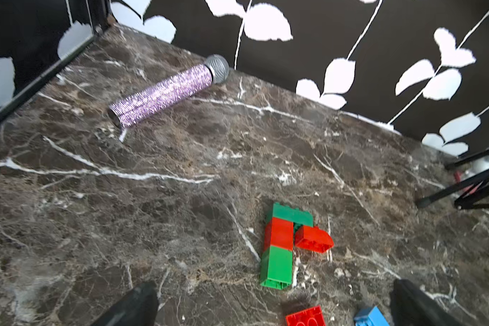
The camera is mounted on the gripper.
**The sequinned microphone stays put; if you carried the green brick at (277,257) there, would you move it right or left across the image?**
left

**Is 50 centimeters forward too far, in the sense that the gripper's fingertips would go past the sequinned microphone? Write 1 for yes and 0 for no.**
1

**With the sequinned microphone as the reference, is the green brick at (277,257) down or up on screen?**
down

